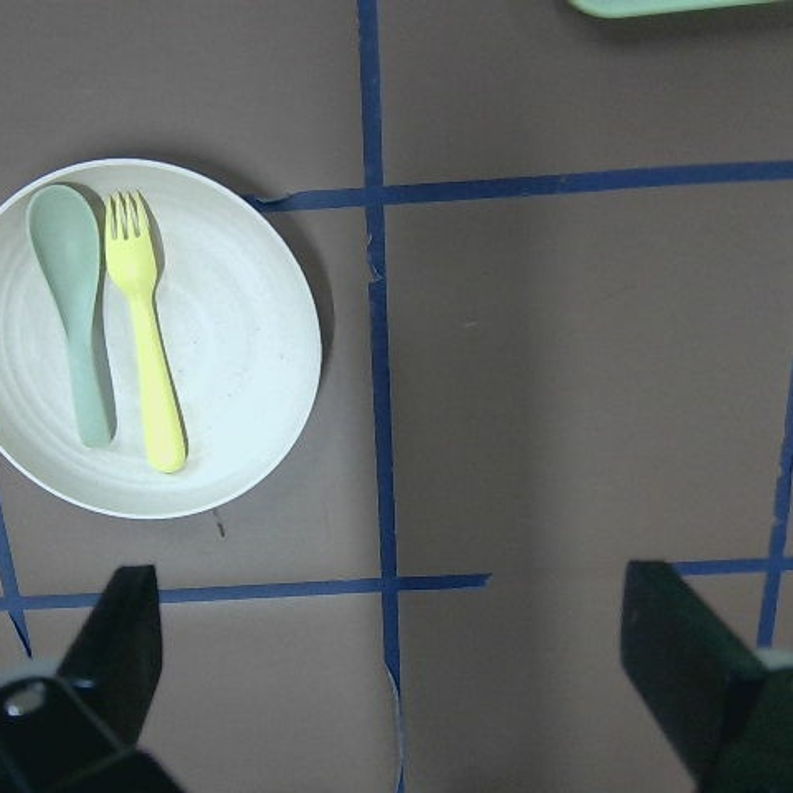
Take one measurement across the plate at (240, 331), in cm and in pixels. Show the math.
True span ≈ 20.0 cm
Opposite edges: (123, 516), (150, 161)
Span in pixels = sqrt((150 - 123)^2 + (516 - 161)^2) = 356 px
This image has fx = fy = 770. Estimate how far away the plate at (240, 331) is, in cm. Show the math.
Distance from the camera = focal length * true span / span in pixels = 770 * 20.0 / 356 = 43.3 cm
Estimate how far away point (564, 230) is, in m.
0.417
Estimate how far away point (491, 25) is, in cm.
38.8
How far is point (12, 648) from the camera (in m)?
0.496
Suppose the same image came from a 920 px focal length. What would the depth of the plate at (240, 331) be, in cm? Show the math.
Distance from the camera = focal length * true span / span in pixels = 920 * 20.0 / 356 = 51.7 cm
